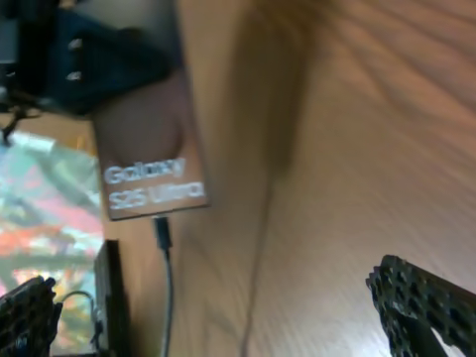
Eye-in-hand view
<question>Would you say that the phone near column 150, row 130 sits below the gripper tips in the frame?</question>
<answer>no</answer>
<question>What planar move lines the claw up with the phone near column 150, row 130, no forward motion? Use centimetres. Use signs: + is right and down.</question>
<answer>-3.7, -0.7</answer>
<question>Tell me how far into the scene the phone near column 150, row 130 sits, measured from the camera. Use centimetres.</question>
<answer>22.5</answer>
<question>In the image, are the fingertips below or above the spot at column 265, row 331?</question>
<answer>above</answer>
